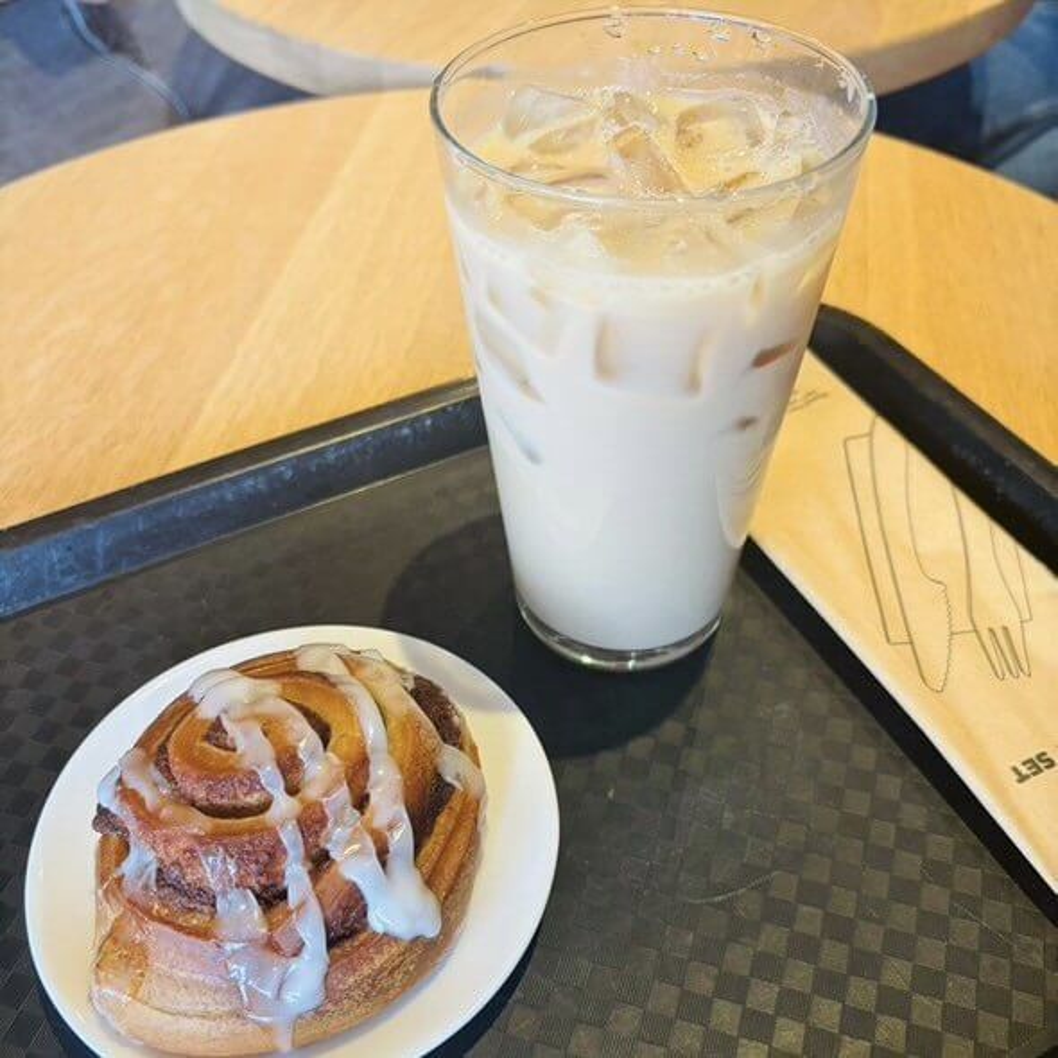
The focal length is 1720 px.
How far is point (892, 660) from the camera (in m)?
0.406
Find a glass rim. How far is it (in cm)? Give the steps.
Position in the image: (675, 199)
Edges: (431, 110), (875, 117)
Span in the image = √((875 - 431)² + (117 - 110)²) = 444 px
True span ≈ 8.8 cm
Distance from the camera = focal length · true span / span in the image = 1720 · 8.8 / 444 = 34.1 cm
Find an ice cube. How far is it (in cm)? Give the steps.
Position in the image: (542, 112)
Edges: (504, 115), (592, 108)
Span in the image = √((592 - 504)² + (115 - 108)²) = 88 px
True span ≈ 2.0 cm
Distance from the camera = focal length · true span / span in the image = 1720 · 2.0 / 88 = 39.1 cm
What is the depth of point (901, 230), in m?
0.556
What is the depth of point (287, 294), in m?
0.535
